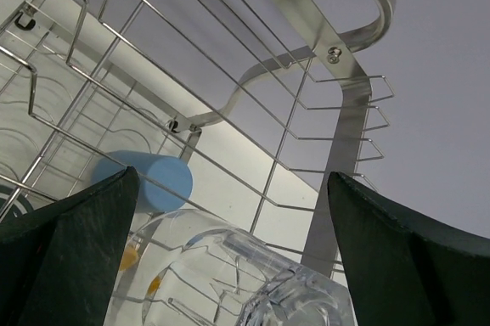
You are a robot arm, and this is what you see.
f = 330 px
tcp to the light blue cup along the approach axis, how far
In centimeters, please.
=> Approximately 12.3 centimeters.
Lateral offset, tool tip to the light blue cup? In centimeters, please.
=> That's 7.8 centimeters to the left.
